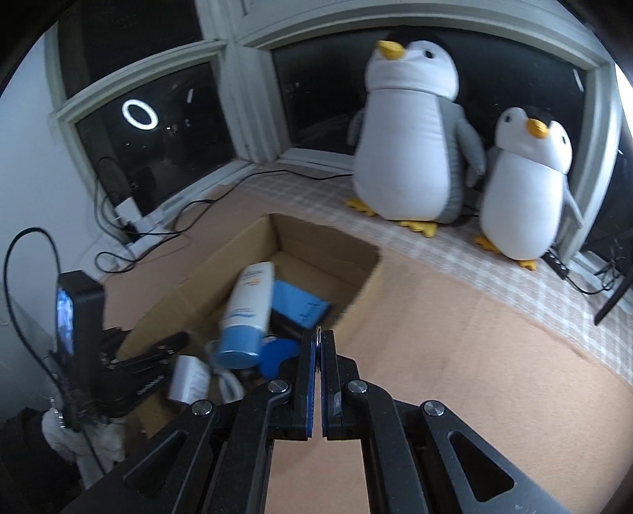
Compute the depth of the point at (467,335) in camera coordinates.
8.4 inches

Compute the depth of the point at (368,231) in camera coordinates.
13.6 inches

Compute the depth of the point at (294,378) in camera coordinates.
3.3 inches

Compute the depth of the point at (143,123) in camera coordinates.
14.2 inches

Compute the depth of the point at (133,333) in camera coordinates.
7.9 inches

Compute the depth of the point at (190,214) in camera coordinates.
18.7 inches

